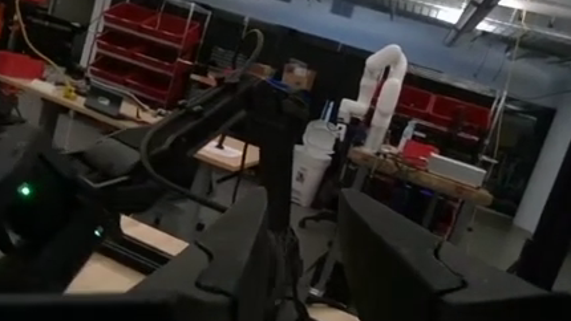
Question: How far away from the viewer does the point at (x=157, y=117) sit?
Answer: 2.56 m

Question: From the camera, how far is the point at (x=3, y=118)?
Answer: 2.83 m

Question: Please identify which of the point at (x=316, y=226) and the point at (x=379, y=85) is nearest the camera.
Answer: the point at (x=379, y=85)

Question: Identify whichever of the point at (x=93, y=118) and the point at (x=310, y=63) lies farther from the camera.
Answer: the point at (x=310, y=63)

